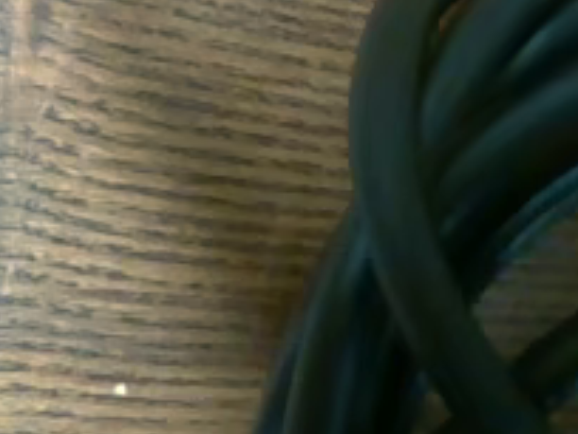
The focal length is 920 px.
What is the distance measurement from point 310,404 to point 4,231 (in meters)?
0.04

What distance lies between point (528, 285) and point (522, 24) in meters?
0.04

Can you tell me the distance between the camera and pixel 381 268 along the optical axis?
0.07m

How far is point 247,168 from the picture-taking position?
0.10 metres

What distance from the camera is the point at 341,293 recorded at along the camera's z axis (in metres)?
0.08

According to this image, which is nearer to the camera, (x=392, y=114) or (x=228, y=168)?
(x=392, y=114)

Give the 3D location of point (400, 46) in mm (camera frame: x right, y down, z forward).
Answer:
(10, -14, 80)

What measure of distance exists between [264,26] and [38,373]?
0.141ft

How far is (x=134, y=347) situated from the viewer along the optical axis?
3.84 inches

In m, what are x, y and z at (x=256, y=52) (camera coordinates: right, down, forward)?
(-0.003, -0.017, 0.099)

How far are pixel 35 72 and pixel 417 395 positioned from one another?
4.8 centimetres

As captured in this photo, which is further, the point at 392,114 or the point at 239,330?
the point at 239,330

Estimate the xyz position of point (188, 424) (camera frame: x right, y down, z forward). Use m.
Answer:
(-0.011, 0.023, 0.100)

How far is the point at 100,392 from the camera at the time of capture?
0.317ft

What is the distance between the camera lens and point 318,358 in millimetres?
78

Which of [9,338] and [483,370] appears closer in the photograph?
[483,370]

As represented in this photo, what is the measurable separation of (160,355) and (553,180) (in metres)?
0.04

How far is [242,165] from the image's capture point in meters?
0.10

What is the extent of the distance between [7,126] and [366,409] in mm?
44

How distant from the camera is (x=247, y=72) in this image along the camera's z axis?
0.10 metres

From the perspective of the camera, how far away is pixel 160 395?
0.10 meters
